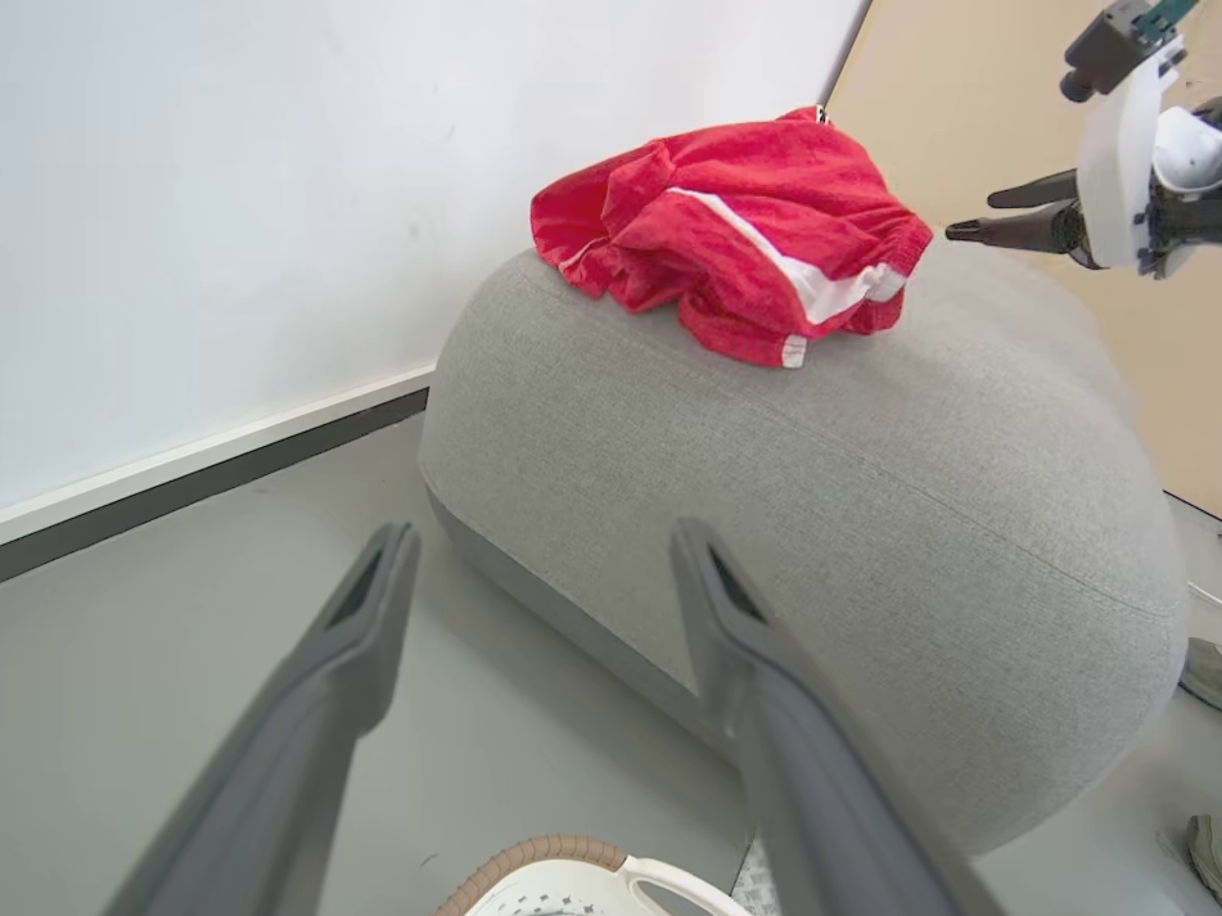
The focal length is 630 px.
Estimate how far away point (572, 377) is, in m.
0.452
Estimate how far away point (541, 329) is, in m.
0.465
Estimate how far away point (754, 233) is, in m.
0.360
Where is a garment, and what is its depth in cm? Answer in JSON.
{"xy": [742, 222], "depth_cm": 36.2}
